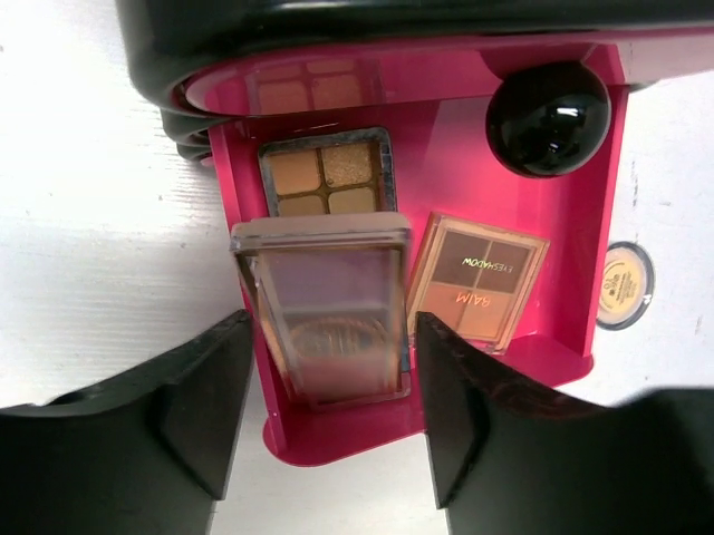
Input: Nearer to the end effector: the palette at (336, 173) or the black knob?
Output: The palette
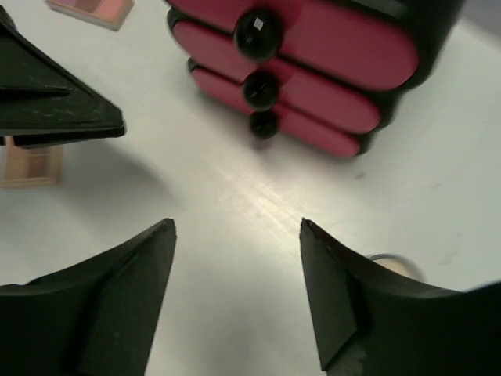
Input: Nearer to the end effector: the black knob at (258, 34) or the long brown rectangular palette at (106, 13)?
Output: The black knob
